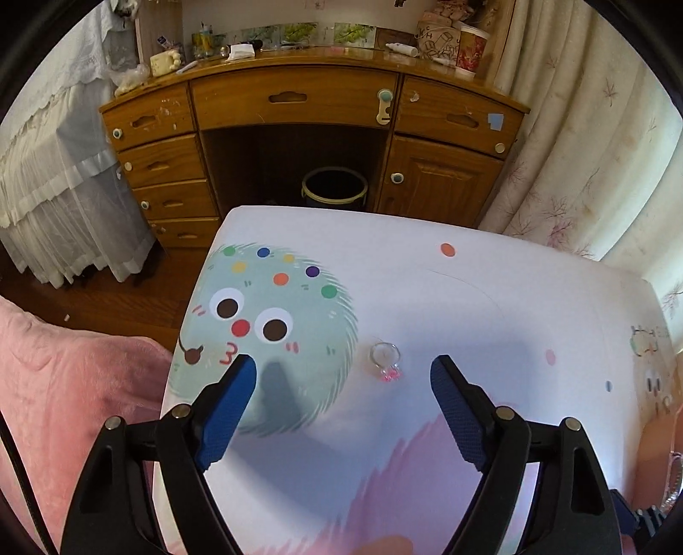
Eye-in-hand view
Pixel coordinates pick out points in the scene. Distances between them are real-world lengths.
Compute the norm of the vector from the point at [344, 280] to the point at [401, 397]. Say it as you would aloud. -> three inches
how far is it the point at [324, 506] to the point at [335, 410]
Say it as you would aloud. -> two inches
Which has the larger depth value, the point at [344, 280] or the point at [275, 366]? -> the point at [344, 280]
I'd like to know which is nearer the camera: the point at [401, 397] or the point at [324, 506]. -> the point at [324, 506]
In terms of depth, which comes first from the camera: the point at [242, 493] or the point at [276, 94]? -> the point at [242, 493]
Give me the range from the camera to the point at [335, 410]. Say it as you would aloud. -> five inches
